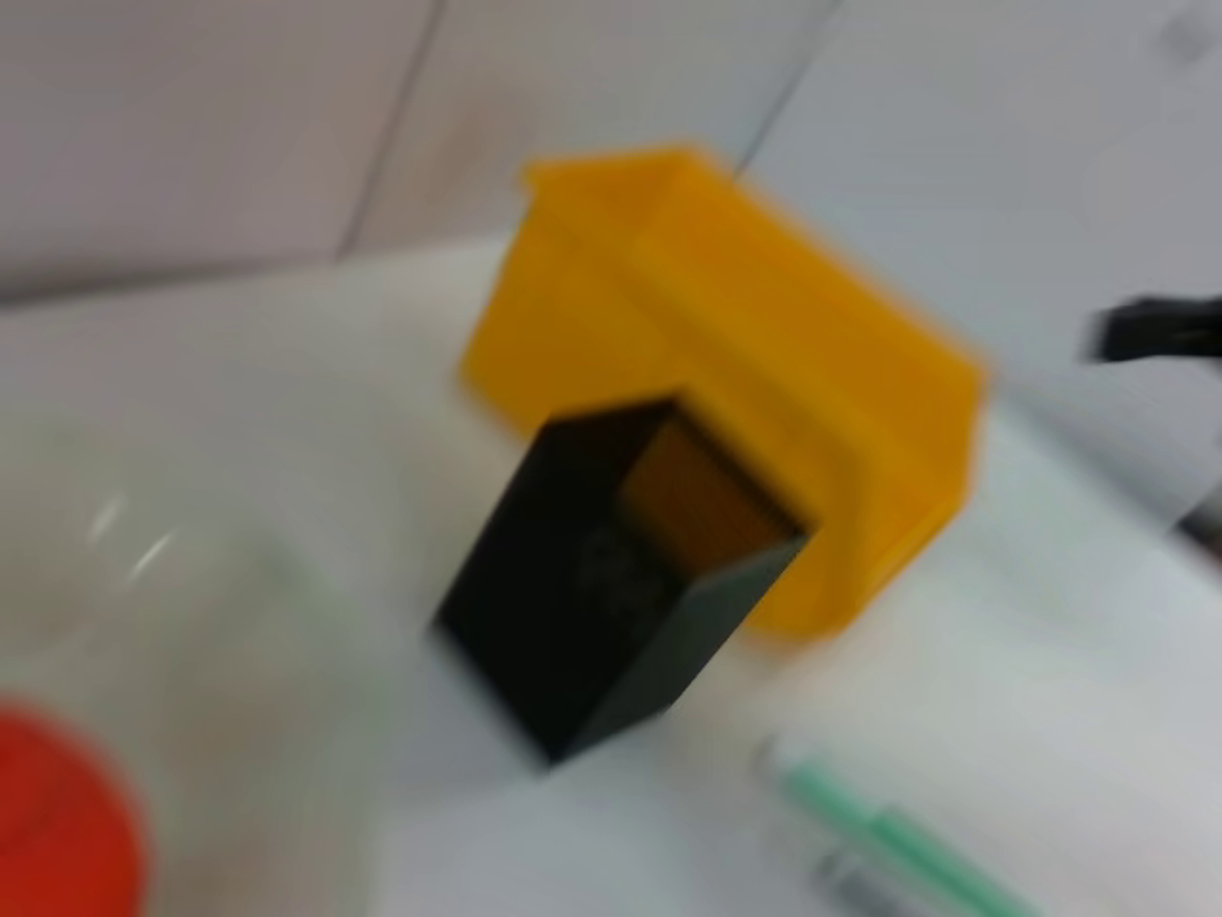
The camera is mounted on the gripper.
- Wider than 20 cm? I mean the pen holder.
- Nope.
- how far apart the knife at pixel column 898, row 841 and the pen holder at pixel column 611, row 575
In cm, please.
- About 16.9 cm.
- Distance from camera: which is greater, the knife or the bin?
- The bin.
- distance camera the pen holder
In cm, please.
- About 36.0 cm.
